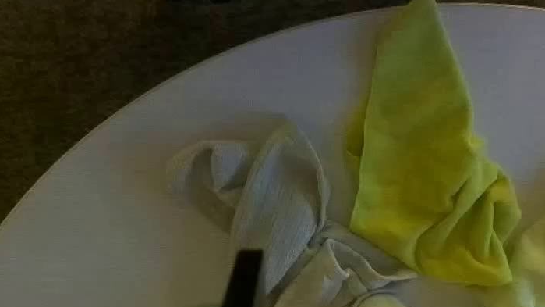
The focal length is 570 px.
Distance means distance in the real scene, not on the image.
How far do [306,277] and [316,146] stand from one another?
0.161m

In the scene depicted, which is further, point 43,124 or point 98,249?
point 43,124

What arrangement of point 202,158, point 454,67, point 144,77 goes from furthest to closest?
point 144,77 → point 202,158 → point 454,67

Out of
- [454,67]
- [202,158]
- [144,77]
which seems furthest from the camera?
[144,77]

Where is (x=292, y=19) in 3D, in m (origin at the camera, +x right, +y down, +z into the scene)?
(0.049, -0.309, 1.347)

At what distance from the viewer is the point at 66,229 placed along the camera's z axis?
0.679 metres

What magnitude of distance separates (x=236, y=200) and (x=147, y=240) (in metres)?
0.116

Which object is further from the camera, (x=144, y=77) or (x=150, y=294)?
(x=144, y=77)

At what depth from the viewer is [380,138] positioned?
63.2 cm

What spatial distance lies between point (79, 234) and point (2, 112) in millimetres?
898

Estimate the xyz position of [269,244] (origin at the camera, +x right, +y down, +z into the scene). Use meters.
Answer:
(-0.003, 0.108, 0.674)

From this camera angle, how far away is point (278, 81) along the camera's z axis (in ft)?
2.092

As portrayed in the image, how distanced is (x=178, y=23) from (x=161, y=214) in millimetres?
809

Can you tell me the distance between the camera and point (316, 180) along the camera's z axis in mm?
659

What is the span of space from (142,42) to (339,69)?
0.872 metres

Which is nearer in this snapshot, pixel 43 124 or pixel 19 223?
pixel 19 223

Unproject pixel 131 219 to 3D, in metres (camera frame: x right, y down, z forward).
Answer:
(-0.164, 0.077, 0.675)

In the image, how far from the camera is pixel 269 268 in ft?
2.226

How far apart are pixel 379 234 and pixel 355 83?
0.175 meters

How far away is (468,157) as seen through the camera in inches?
23.70

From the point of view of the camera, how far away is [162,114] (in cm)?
65.0

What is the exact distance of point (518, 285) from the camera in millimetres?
618

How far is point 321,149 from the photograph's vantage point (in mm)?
652
